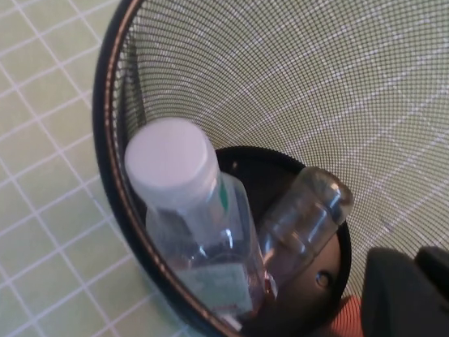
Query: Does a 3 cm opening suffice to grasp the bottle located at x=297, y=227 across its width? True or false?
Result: false
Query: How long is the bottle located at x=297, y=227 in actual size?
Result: ~10 cm
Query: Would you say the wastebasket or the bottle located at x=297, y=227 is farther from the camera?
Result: the wastebasket
